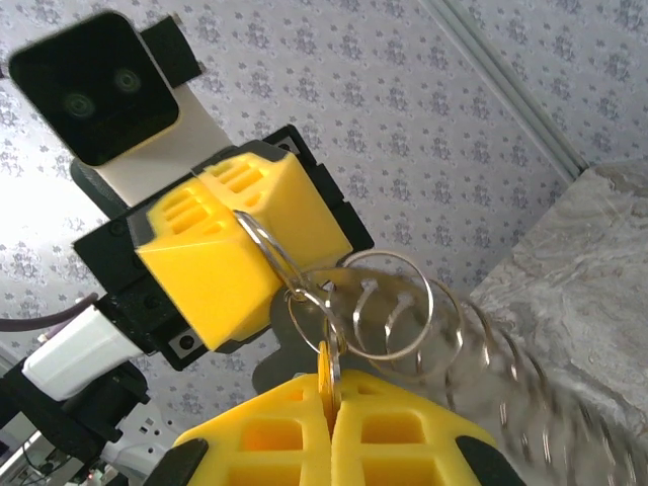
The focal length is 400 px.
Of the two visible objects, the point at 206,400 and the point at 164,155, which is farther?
the point at 206,400

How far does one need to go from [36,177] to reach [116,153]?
2.245 ft

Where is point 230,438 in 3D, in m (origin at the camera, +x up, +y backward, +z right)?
(-0.032, -0.065, -0.016)

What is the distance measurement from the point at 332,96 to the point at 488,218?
0.40m

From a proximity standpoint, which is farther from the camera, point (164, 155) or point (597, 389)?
point (597, 389)

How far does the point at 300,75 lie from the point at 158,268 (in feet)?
2.32

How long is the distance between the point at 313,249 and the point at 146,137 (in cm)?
8.9

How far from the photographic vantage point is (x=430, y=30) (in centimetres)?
76.0

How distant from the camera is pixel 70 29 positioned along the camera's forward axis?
0.12m

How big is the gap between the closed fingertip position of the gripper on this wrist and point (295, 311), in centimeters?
2.1

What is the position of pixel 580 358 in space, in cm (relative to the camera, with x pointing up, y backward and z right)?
(-13.9, -47.2, 30.8)

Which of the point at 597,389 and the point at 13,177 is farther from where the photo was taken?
the point at 13,177

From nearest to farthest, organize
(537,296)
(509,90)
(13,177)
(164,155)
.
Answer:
(164,155) → (537,296) → (13,177) → (509,90)

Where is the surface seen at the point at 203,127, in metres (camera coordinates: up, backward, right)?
(0.048, -0.163, -0.051)

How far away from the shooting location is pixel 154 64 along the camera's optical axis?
0.14 m

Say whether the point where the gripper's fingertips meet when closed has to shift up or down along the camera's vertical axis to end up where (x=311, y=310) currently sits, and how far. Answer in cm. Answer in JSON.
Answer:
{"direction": "up", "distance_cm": 2.0}

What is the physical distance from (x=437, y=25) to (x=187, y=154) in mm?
764

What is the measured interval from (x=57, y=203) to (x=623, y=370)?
0.86 m

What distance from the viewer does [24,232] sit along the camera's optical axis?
0.68 m

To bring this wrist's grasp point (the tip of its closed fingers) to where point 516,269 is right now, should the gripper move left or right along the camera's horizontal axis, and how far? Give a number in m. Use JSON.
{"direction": "right", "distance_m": 0.338}

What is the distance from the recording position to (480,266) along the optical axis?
82.2 centimetres

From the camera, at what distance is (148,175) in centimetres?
15.6

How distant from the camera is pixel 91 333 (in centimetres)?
31.2

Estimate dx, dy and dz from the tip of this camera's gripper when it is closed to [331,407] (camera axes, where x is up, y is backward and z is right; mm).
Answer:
(4, 18, 0)

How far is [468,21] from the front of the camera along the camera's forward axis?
73.8cm

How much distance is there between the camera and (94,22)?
0.13 metres

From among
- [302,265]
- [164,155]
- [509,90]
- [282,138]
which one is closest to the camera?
[302,265]
